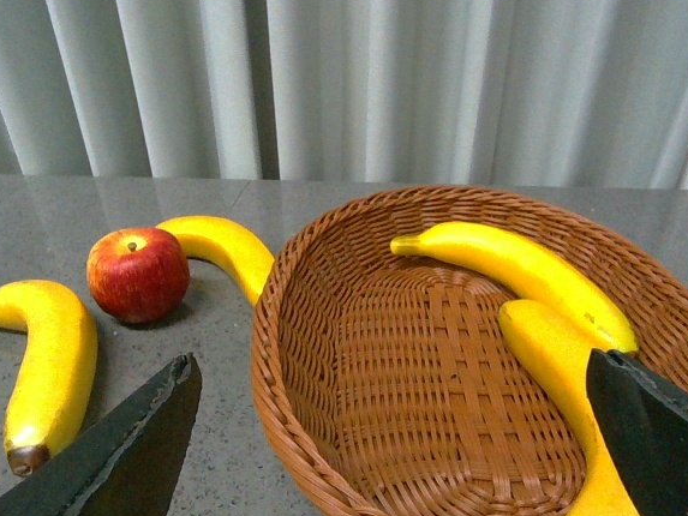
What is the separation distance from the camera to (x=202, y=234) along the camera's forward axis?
42.1 centimetres

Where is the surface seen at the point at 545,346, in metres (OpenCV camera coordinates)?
(0.115, 0.051, 0.273)

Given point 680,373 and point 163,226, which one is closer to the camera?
point 680,373

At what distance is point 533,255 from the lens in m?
0.354

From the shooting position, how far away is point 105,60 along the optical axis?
587mm

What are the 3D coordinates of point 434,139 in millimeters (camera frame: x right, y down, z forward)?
(120, -158, 638)

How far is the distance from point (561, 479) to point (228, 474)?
0.171m

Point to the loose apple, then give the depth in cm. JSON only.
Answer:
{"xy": [139, 273], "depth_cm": 33.5}

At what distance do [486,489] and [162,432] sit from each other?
0.666 ft

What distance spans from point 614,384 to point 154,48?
0.621 m

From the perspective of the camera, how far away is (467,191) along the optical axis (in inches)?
16.25

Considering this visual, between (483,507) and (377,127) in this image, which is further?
(377,127)

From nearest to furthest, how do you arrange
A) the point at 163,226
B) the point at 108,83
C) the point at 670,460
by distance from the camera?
the point at 670,460
the point at 163,226
the point at 108,83

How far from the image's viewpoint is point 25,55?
582 millimetres

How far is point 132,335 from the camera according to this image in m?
0.350

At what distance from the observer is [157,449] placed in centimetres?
8.1

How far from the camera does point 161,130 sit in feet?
2.034

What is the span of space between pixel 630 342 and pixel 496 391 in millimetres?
82
